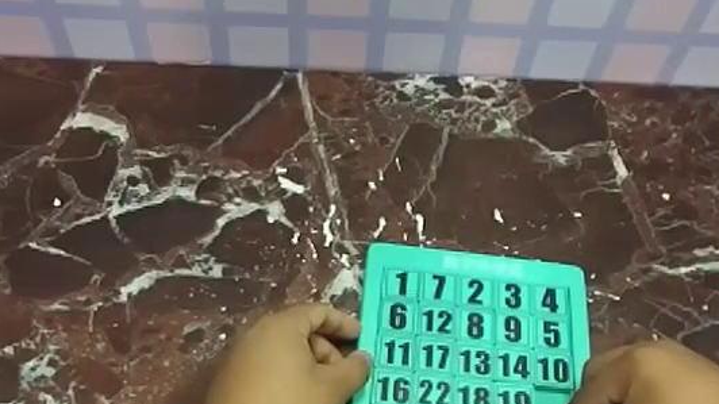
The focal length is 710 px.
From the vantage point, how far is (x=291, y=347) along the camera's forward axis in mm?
469

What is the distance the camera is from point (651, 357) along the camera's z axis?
1.427 ft

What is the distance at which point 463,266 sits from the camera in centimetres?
59.5

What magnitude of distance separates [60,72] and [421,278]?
1.360ft

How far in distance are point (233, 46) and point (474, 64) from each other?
0.809ft

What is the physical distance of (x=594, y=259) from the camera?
24.46 inches

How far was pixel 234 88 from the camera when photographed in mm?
721

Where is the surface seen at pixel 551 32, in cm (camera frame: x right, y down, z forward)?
(19.1, -16.6, 73.3)

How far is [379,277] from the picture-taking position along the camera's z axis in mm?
585

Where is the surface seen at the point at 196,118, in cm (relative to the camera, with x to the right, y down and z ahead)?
(-15.5, -7.8, 69.4)

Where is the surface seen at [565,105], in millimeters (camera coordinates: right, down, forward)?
(210, -97, 738)

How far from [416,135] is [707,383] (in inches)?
14.48

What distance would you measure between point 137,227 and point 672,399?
442 millimetres

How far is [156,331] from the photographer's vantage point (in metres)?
0.555

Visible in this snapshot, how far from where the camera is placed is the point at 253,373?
0.450 m

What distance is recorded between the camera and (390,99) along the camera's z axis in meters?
0.726
